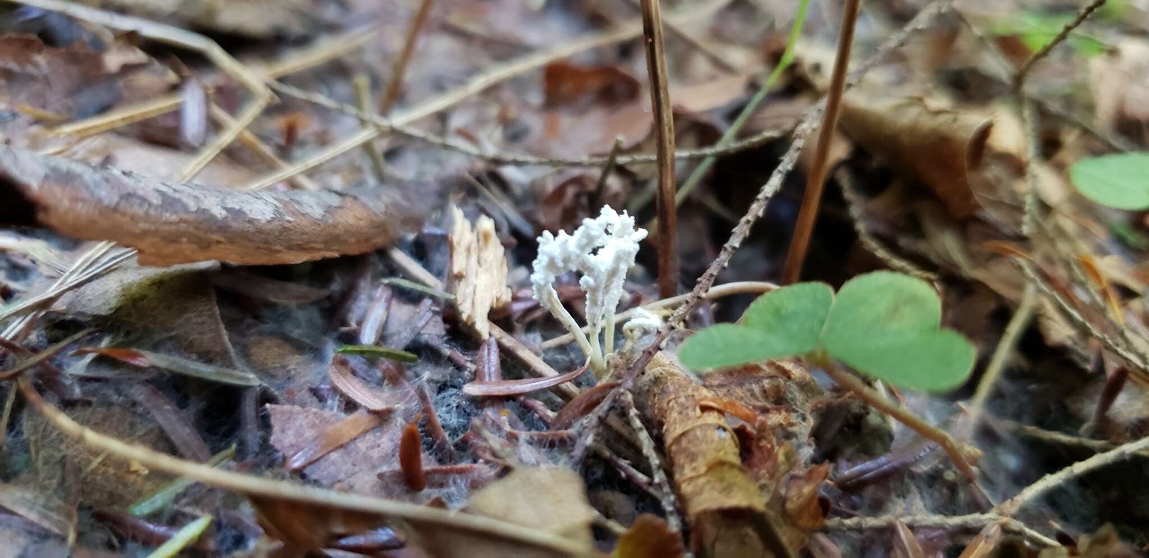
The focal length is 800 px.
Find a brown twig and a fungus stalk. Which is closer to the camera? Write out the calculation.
Brown twig: at (520, 160), depth ~ 13.4 cm
Fungus stalk: at (596, 278), depth ~ 9.1 cm
Comparison: 9.1 < 13.4
Closer: fungus stalk
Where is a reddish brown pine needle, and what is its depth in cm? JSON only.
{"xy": [412, 457], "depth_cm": 8.4}
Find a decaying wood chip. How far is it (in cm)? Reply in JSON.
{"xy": [477, 270], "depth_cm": 11.3}
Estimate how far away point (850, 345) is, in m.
0.076
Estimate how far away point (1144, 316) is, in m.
0.121
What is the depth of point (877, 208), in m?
0.132
